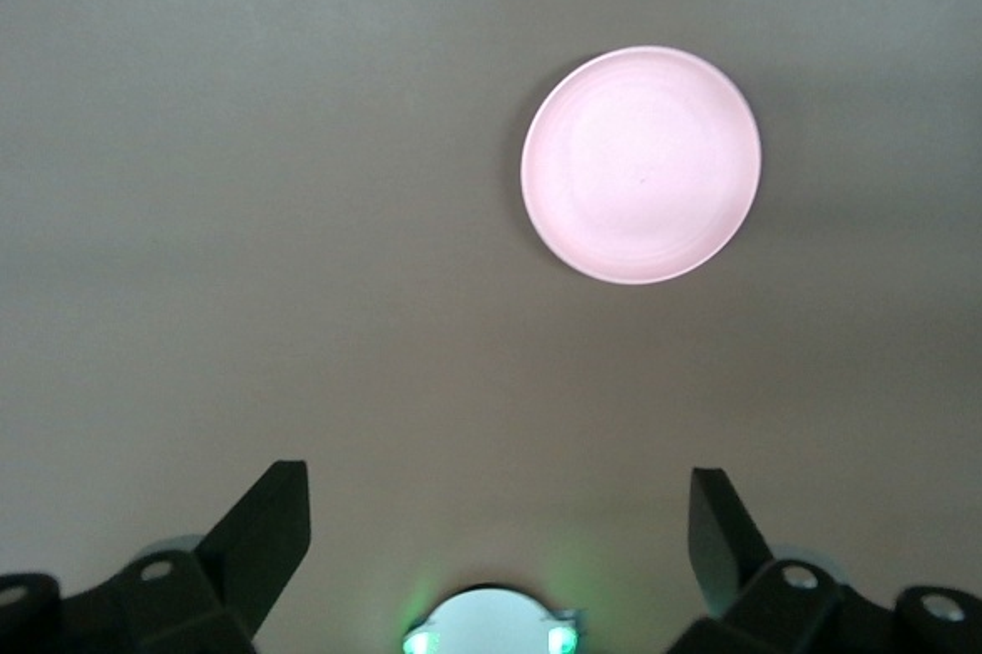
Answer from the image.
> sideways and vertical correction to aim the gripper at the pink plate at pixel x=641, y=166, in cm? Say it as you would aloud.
Right by ten centimetres, up by eleven centimetres
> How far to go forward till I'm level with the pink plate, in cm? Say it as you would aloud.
Forty centimetres
